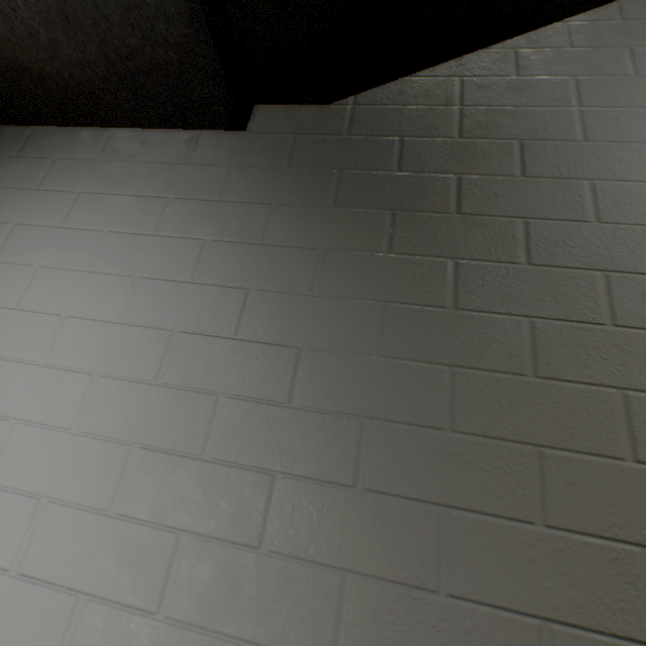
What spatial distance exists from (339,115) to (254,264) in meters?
0.71

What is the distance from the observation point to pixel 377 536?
2.42 feet

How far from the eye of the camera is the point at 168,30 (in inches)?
39.1

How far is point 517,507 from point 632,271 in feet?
2.38

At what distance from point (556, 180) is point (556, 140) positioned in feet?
0.57

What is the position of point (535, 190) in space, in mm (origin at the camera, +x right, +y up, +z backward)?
(680, 425, -1033)

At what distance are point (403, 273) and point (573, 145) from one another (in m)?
0.75

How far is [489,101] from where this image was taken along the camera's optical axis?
120cm

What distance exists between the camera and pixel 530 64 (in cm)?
125

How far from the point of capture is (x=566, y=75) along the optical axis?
121 cm

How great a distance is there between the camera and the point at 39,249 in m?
1.17

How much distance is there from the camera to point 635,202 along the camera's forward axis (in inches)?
38.5

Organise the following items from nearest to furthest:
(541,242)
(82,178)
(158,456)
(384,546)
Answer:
1. (384,546)
2. (158,456)
3. (541,242)
4. (82,178)

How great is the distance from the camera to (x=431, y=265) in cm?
97

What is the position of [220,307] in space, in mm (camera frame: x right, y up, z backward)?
(-317, 48, -1000)

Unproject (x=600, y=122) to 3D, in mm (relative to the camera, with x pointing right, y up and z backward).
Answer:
(948, 686, -1105)

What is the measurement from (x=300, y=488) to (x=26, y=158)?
5.65 ft

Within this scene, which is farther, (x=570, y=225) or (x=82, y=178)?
(x=82, y=178)

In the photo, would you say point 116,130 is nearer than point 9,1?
No

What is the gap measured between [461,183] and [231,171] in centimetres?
82

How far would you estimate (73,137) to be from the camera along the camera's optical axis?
138 centimetres

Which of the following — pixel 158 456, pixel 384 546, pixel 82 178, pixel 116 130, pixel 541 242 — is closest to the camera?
pixel 384 546

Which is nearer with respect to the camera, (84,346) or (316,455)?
(316,455)
